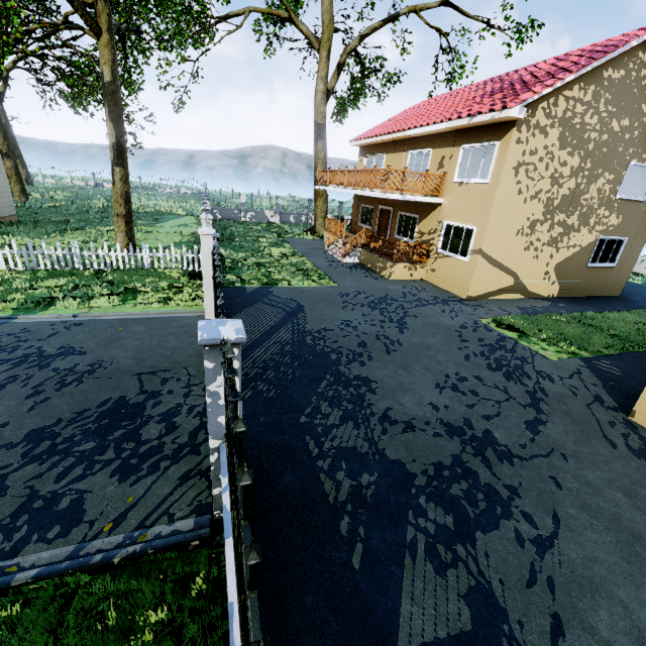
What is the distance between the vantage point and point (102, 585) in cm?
328

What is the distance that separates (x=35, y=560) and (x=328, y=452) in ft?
11.8

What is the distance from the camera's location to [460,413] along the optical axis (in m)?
6.39

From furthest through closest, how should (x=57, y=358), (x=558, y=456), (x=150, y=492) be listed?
(x=57, y=358)
(x=558, y=456)
(x=150, y=492)

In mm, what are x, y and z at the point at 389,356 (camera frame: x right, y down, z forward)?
(1698, 869, 8297)

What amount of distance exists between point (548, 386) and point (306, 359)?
19.0 feet

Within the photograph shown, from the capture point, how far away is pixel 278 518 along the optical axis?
13.4 ft

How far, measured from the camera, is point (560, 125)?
1166 centimetres

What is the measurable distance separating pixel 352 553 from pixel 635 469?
5147 mm

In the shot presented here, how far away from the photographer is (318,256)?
62.0 feet

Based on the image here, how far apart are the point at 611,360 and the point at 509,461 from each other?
6.65m

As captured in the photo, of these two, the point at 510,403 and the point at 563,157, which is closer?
the point at 510,403

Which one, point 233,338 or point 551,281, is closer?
point 233,338

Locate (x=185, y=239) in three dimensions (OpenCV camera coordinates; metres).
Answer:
(-8.21, -4.96, 19.25)

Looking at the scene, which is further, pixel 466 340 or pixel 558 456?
pixel 466 340

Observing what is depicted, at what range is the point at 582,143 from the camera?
483 inches

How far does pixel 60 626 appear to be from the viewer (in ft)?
9.73

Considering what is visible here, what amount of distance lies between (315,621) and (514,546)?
2597 mm

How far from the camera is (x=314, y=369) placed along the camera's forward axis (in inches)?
291

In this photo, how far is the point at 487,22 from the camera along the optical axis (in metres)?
21.8

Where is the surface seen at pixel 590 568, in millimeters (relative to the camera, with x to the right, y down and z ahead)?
(3191, 2926, 3846)

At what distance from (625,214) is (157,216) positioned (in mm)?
29573

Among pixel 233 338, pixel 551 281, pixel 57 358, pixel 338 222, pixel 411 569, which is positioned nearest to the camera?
pixel 233 338
